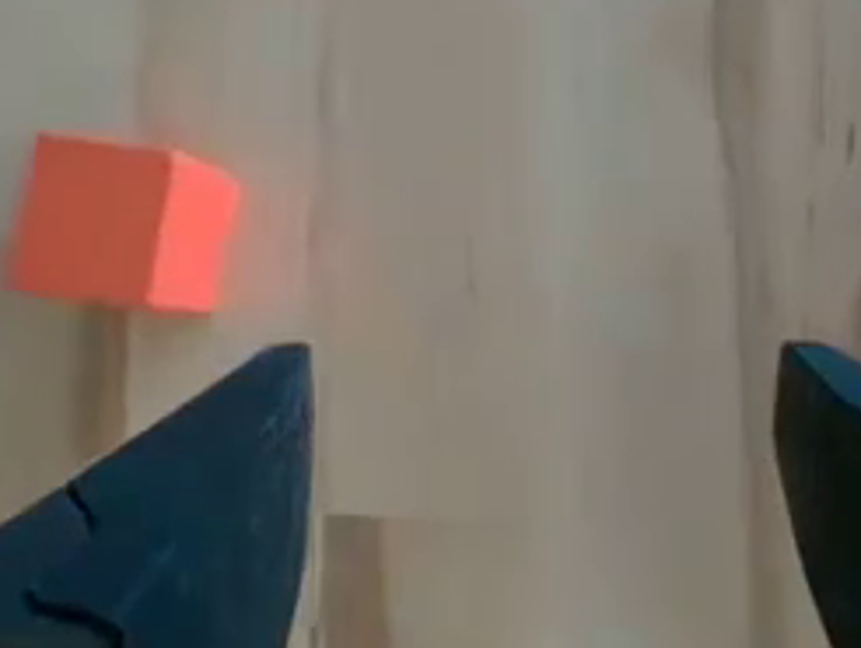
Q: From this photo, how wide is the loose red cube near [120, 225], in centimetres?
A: 3.0 centimetres
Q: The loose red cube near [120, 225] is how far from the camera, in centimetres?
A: 20.7 centimetres
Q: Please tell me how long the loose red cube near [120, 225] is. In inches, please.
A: 1.7 inches
